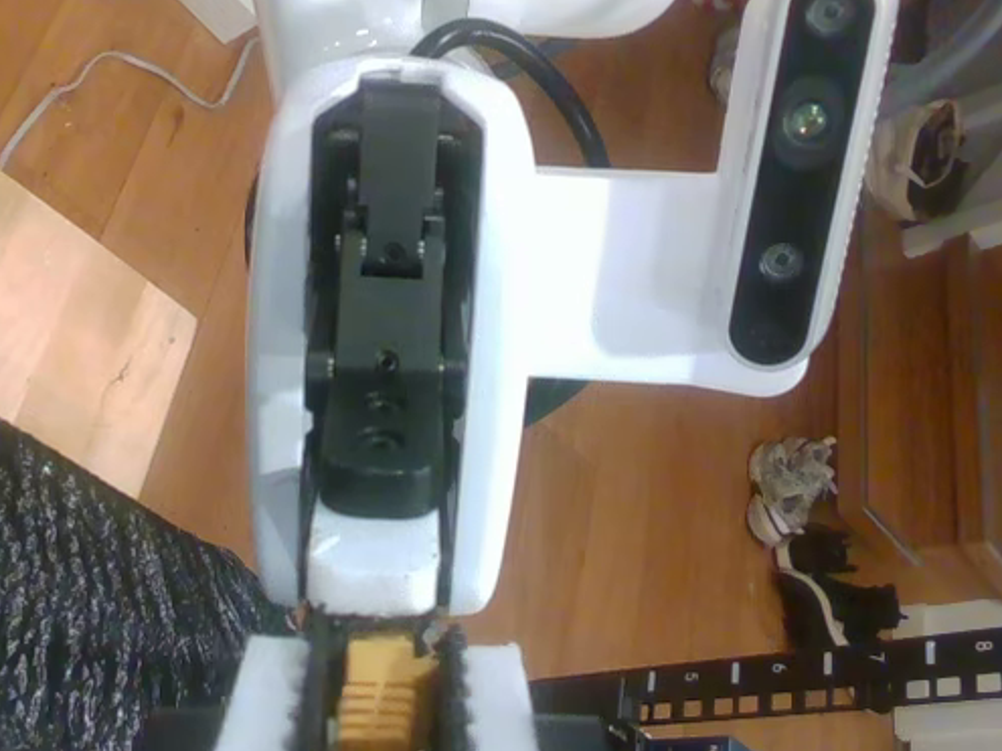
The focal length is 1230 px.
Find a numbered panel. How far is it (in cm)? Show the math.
Position in the image: (822, 683)
Endpoints: (778, 655), (785, 716)
Size in the image = √((785 − 778)² + (716 − 655)²) = 61 px
Real size ≈ 2.7 cm
Distance = focal length × real size / size in the image = 1230 × 2.7 / 61 = 54.4 cm
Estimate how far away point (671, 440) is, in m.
2.753
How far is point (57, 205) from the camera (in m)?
1.782
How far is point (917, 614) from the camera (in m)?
3.129
